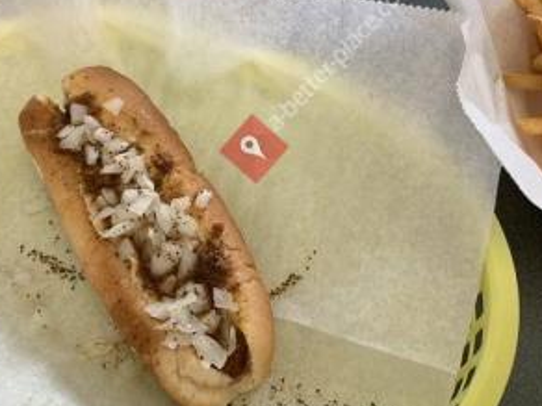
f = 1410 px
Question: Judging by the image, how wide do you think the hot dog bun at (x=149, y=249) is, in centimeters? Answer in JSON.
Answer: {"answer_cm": 6.0}

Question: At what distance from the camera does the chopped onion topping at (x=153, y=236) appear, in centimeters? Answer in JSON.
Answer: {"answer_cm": 55.5}

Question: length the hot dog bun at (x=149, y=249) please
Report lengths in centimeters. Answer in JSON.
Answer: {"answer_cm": 14.0}

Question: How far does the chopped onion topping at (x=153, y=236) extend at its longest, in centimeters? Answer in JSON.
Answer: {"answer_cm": 11.9}

